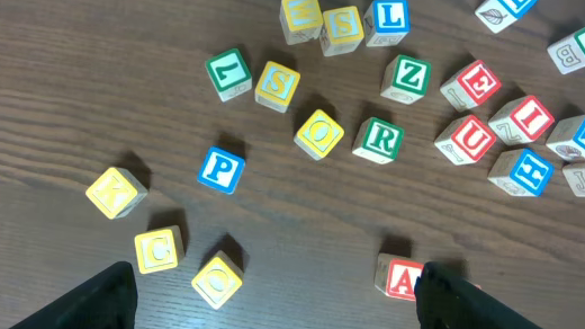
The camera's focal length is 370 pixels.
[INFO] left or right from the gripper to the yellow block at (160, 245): Left.
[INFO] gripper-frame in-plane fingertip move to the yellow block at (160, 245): 9 centimeters left / 12 centimeters down.
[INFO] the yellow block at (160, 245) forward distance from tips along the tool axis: 15 centimeters.
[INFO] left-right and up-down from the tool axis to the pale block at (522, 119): 21 centimeters right / 4 centimeters down.
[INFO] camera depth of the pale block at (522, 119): 31 centimeters.
